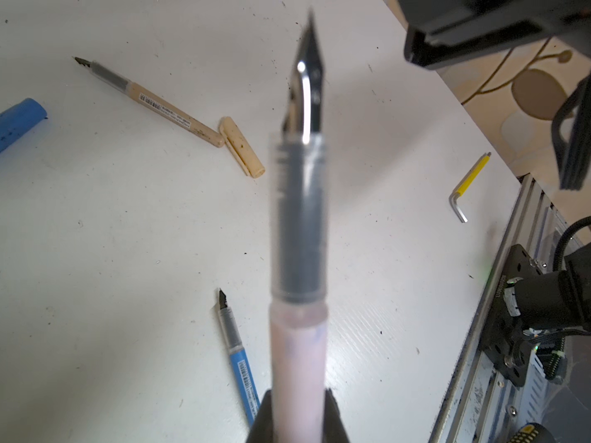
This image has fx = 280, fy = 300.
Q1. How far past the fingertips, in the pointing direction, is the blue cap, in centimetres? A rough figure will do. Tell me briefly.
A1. 13 cm in the pointing direction.

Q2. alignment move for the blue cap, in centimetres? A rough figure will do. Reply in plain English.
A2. Needs 18 cm to the left and 7 cm up to point at the blue cap.

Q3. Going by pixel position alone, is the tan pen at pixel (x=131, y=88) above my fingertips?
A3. Yes.

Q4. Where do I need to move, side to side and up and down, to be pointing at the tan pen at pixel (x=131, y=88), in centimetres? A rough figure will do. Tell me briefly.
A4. 13 cm to the left and 10 cm up.

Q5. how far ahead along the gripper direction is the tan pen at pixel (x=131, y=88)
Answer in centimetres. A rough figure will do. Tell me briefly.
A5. 20 cm.

